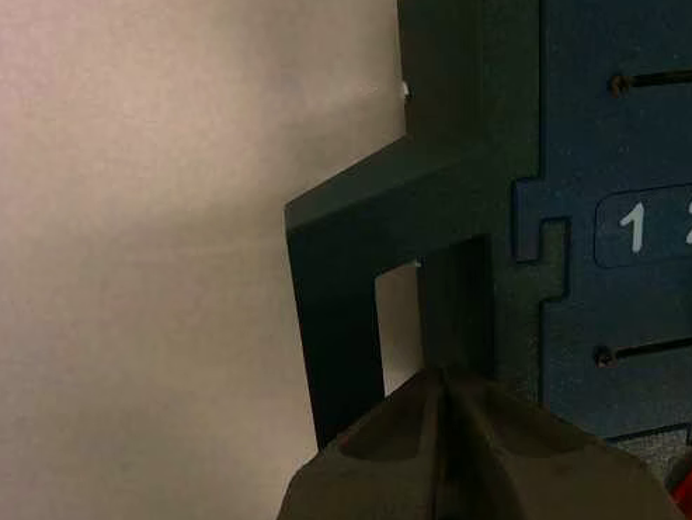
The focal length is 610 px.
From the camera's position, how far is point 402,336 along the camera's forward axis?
0.156 meters

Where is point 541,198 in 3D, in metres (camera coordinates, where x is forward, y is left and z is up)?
(0.100, -0.033, 0.010)

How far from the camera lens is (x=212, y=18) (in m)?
0.135

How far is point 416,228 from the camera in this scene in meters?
0.100

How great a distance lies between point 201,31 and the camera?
136 millimetres

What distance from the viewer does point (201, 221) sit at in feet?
0.492

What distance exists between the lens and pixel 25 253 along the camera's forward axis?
0.488 feet

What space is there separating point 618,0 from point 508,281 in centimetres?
4.8

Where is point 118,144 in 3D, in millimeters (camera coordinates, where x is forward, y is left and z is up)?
(142, 51, 26)

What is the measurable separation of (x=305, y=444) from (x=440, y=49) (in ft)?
0.376

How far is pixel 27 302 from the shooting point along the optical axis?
152 mm

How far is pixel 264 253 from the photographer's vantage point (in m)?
0.153

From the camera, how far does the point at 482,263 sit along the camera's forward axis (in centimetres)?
10.5

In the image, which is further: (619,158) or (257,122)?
(257,122)

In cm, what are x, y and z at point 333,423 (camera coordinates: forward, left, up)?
(11.0, 0.2, -3.0)

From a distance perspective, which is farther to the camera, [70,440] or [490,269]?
[70,440]

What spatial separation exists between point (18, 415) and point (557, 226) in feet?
0.464

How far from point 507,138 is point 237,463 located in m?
0.122

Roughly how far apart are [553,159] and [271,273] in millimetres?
80

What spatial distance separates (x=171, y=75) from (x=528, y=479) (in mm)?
114
